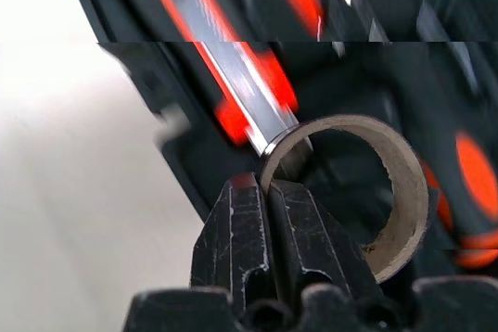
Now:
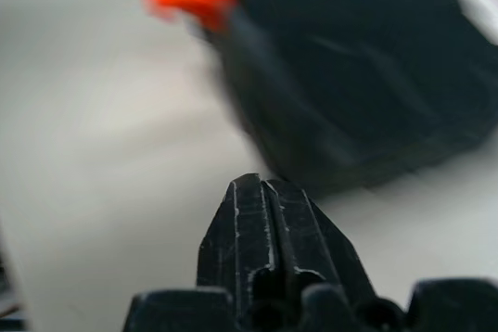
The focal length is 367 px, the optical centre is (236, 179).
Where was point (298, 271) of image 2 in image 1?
on the gripper
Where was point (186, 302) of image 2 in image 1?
on the gripper
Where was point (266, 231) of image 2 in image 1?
on the gripper
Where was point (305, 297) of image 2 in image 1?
on the gripper
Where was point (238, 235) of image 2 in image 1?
on the gripper
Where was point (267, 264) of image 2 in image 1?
on the gripper
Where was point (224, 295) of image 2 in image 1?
on the gripper
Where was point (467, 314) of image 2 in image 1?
on the gripper
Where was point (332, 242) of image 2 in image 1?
on the gripper
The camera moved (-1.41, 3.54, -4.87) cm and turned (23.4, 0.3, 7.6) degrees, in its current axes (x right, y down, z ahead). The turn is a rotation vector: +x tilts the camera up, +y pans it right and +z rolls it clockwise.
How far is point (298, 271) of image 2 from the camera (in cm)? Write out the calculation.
In image 1: it moves with the camera, so can't triangulate
Depth by eye ~ 6.5 cm
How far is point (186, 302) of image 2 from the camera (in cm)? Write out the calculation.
In image 1: it moves with the camera, so can't triangulate
Depth by eye ~ 5.8 cm
